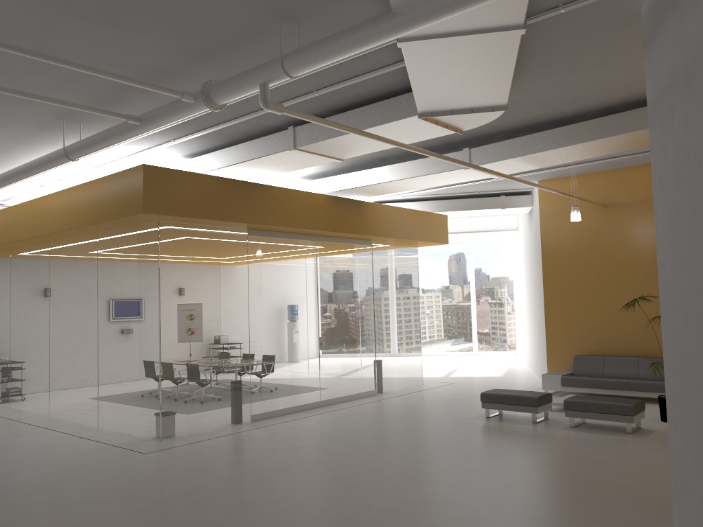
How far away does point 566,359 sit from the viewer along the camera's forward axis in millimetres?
12855

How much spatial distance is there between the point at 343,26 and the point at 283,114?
2.70 metres

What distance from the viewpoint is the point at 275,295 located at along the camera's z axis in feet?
35.7

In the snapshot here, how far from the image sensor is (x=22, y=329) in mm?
12314

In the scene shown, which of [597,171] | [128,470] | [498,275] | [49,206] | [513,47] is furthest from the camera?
[498,275]

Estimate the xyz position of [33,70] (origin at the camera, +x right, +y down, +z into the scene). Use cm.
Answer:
(-335, -204, 641)

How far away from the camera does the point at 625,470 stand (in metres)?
6.77

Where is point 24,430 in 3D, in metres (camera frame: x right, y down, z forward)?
(-5.45, 2.79, 10.15)

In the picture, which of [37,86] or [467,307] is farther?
[467,307]

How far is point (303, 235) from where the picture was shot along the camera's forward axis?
11522mm

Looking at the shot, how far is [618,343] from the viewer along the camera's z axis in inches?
480

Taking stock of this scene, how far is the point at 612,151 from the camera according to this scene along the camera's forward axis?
8940mm

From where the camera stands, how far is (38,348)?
1180cm

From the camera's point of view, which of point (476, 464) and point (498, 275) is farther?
point (498, 275)

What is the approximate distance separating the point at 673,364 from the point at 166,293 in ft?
22.6

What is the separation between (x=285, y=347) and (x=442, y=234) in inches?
205

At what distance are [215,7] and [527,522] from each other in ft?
17.0

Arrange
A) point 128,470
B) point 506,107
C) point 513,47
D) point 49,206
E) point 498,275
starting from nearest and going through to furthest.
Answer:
point 513,47, point 506,107, point 128,470, point 49,206, point 498,275

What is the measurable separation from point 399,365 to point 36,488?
816 centimetres

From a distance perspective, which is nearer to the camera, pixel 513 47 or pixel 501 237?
pixel 513 47

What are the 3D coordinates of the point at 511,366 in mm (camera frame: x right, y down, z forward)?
(4563, 2954, 17405)

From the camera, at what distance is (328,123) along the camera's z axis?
618 cm

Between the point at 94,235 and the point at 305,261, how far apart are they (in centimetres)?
372
